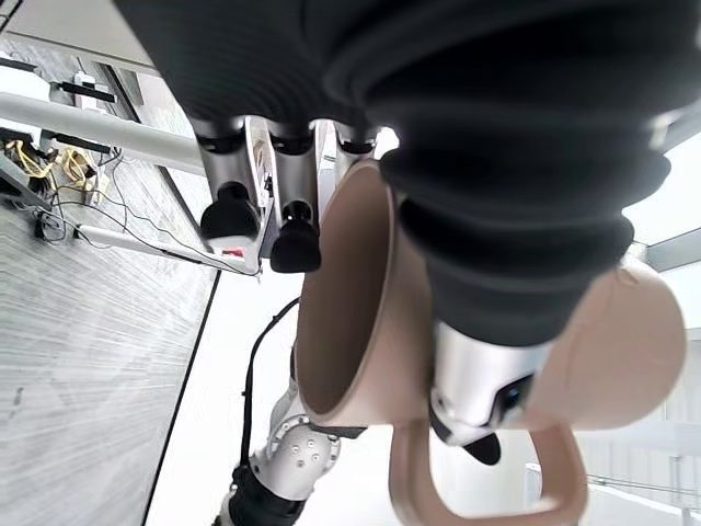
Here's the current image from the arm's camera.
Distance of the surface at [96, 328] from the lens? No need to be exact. 1.48 metres
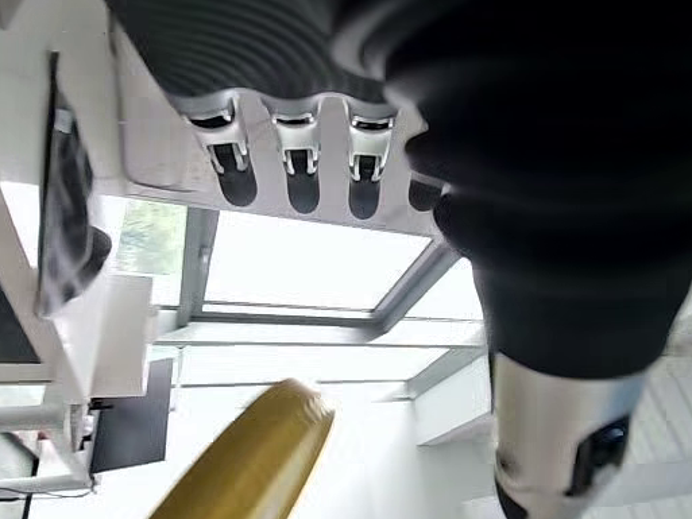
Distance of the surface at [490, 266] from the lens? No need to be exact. 0.05 metres
